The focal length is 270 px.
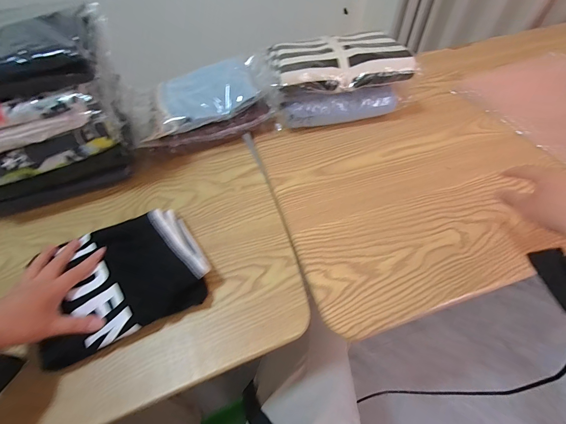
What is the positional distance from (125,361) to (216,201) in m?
0.26

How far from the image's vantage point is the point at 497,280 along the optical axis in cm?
37.5

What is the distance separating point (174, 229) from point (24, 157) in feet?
0.77

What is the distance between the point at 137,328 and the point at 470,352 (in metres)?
1.09

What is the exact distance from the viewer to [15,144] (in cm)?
37.7

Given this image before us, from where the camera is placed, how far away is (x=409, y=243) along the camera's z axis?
0.41 meters

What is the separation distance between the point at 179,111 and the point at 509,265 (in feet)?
1.89

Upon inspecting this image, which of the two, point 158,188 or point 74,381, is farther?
point 158,188

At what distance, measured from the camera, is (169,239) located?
0.39 meters

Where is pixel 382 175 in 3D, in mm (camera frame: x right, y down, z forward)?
(178, -66, 493)

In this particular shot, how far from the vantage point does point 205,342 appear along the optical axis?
0.35 meters

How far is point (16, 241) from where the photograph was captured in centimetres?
44.3

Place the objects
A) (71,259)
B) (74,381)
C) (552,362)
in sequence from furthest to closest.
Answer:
(552,362)
(71,259)
(74,381)

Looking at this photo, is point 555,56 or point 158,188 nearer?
point 158,188

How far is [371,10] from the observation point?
1.90 metres

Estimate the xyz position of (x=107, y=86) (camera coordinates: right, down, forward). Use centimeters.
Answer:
(-28.8, -20.6, 44.9)

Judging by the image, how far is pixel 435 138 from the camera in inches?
21.26

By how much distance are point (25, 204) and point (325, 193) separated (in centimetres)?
50.5

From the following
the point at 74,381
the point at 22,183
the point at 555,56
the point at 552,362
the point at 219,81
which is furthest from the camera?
the point at 552,362

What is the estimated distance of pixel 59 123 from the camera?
14.87 inches

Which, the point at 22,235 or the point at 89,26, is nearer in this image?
the point at 89,26

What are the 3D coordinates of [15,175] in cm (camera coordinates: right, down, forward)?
(-39.8, -5.4, 40.8)

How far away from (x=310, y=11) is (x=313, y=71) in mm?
1889
